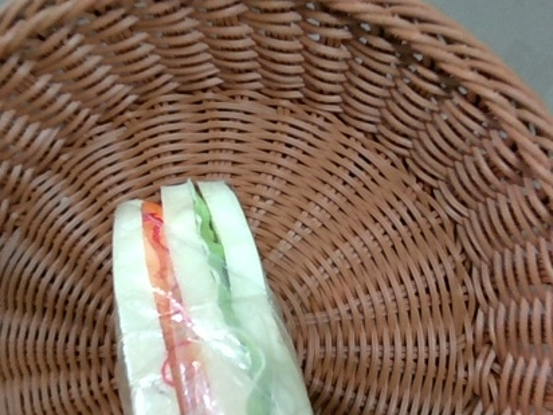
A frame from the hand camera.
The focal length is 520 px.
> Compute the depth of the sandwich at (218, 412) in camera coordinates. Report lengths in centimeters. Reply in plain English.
12.9 cm, roughly.
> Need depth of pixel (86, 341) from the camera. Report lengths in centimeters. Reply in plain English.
It's about 22.4 cm away.
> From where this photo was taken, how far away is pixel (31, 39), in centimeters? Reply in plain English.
19.4 cm, roughly.
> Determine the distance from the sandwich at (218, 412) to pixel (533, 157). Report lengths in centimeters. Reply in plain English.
My estimate is 13.3 cm.
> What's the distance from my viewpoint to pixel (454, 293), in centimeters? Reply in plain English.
About 22.1 cm from the camera.
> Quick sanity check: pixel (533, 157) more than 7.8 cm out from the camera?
yes
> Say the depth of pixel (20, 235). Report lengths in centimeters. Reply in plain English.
It's roughly 22.9 cm from the lens.
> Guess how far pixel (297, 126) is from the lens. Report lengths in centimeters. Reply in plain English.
Pixel (297, 126) sits about 22.9 cm away.
